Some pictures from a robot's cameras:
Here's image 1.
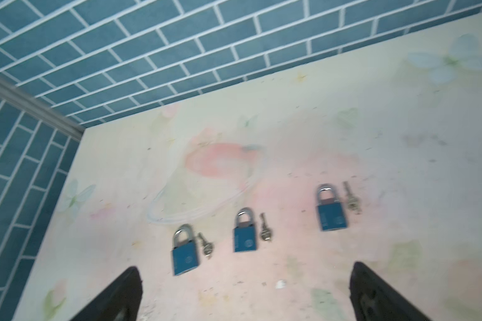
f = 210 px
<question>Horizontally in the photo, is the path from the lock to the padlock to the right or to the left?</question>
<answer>Left</answer>
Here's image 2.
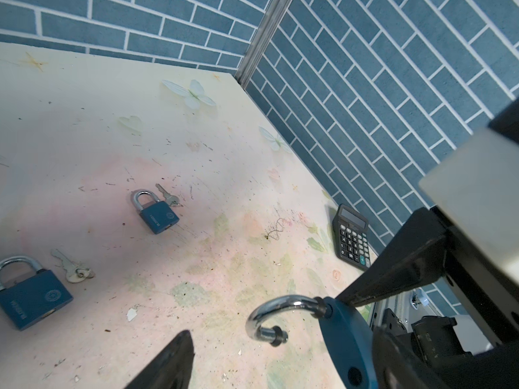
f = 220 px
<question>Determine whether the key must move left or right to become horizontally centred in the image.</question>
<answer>Right</answer>
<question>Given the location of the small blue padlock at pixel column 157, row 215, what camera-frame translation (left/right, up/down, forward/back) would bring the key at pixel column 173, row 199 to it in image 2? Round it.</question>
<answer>0 cm left / 2 cm down / 4 cm back</answer>
